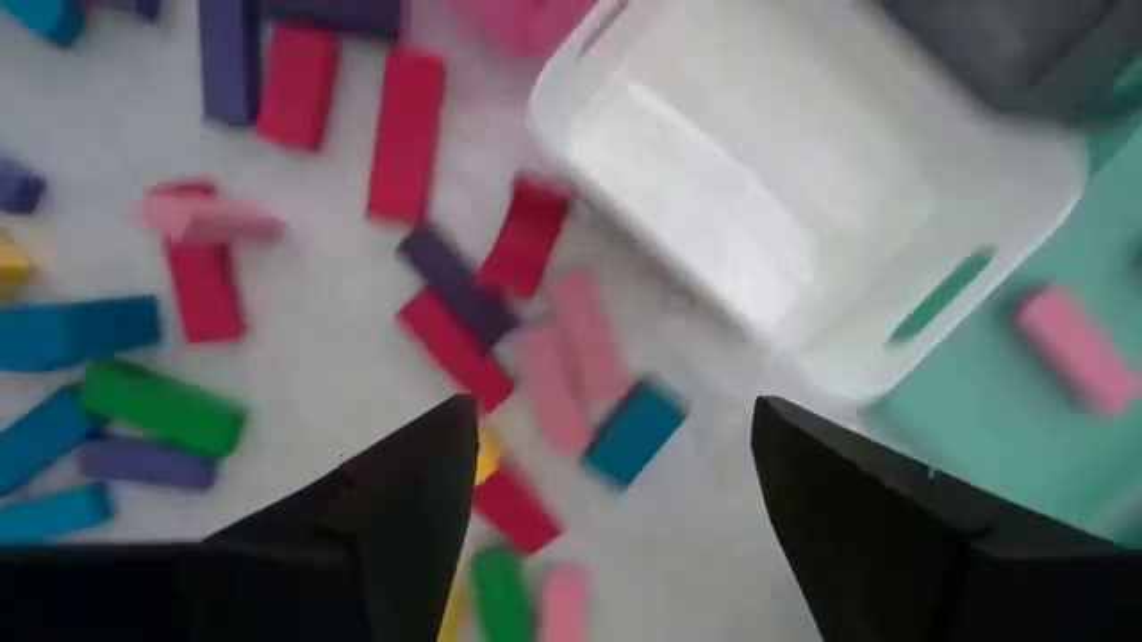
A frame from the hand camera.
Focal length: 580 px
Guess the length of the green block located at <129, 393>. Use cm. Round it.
9 centimeters.
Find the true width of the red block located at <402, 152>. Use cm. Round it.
Something like 3 centimeters.
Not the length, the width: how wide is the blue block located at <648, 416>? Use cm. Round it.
Something like 3 centimeters.
